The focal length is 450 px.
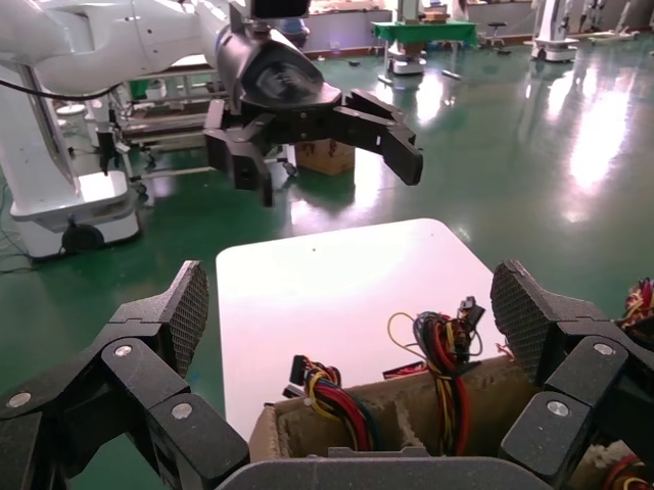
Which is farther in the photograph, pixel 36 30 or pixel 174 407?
pixel 36 30

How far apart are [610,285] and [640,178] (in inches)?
46.92

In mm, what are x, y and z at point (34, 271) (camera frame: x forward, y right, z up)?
(1955, -1312, -117)

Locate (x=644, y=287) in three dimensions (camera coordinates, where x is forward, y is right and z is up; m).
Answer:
(0.417, 0.295, -0.040)

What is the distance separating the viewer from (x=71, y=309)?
5.657 ft

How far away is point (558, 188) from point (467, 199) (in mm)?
551

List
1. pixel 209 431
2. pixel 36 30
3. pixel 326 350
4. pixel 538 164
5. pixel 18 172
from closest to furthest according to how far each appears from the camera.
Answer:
1. pixel 209 431
2. pixel 36 30
3. pixel 326 350
4. pixel 18 172
5. pixel 538 164

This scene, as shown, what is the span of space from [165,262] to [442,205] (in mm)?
1480

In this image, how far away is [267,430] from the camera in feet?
1.188

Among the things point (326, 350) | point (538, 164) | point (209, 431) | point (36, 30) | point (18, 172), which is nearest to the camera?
point (209, 431)

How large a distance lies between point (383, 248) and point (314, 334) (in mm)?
318

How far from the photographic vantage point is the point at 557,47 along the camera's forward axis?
17.525ft

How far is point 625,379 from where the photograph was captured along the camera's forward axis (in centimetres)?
9.8

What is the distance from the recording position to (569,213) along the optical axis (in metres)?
2.346

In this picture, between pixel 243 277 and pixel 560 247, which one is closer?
pixel 243 277

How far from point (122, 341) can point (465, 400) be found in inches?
14.20

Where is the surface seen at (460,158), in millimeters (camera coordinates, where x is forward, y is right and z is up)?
(2993, 888, 575)

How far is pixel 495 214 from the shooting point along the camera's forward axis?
7.768 feet

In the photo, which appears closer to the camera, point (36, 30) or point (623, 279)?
point (36, 30)

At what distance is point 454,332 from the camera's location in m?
0.396

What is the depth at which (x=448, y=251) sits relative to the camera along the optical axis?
1.025 m

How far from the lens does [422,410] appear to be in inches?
15.66

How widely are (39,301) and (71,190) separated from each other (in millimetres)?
497
